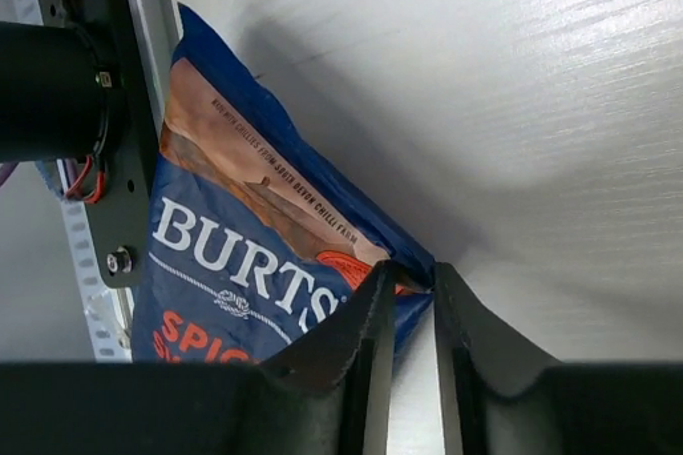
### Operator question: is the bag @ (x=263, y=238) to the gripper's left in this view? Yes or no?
yes

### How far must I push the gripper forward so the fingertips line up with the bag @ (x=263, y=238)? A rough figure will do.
roughly 0.02 meters

